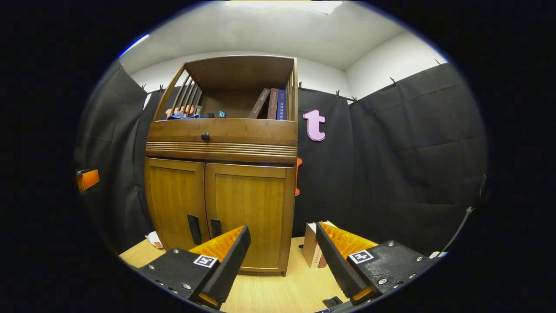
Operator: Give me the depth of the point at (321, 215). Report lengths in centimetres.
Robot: ~105.3 centimetres
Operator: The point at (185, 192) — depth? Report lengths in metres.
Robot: ~0.389 metres
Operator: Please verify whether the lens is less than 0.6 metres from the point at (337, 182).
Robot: no
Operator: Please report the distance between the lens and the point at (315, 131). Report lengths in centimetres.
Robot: ~111.2 centimetres
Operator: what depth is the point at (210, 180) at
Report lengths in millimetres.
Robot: ~409 millimetres
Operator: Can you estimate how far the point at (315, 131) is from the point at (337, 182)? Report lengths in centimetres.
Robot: ~52.4 centimetres
